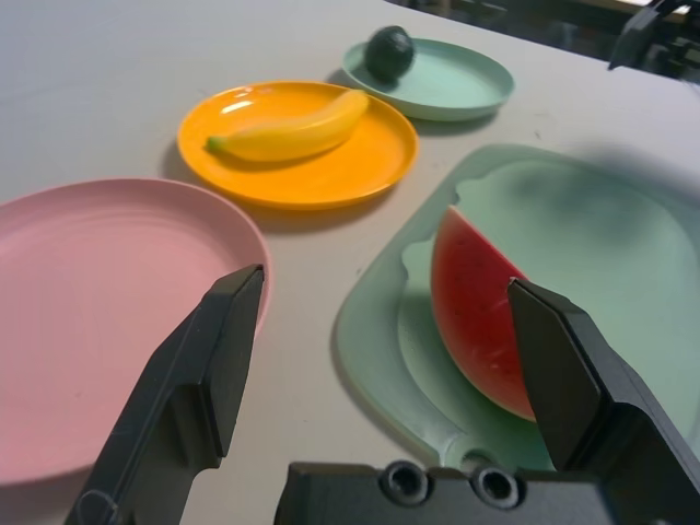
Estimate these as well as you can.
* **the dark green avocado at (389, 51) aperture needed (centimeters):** 5.5
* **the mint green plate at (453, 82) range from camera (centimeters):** 48.9
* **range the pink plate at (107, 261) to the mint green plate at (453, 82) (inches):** 16.0
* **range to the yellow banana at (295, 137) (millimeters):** 339
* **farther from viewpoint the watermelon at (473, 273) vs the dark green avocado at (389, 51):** dark green avocado
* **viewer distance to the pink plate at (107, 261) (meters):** 0.258
